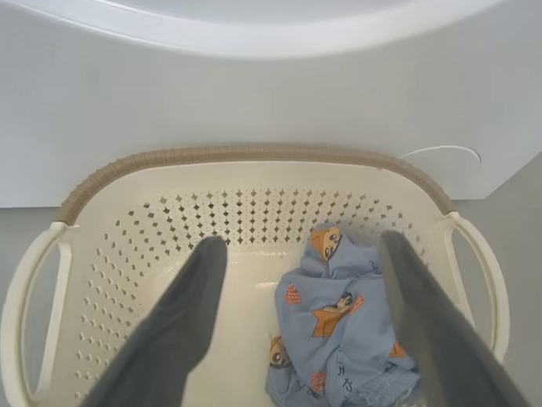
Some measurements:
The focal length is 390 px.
Estimate the true distance between the point at x=174, y=245 and the point at x=514, y=336. (in cm) No need to be exact. Just the number. Answer: 35
Does the point at x=414, y=340 sit beyond the 17 centimeters mark from the camera? Answer: No
Give me the range from the camera to the point at x=344, y=358. (in cm) No need to be exact. Just the number. Answer: 29
Please tell me the depth of the point at x=285, y=35 as seen from the camera. (in cm) No need to be exact. Just the number. Answer: 22
What distance separates the point at x=414, y=340 from the point at x=271, y=191? (in cm) No need to be exact. Just the number. Answer: 26
distance from camera to the point at x=514, y=336? (in cm) No need to be exact. Just the number. Answer: 38
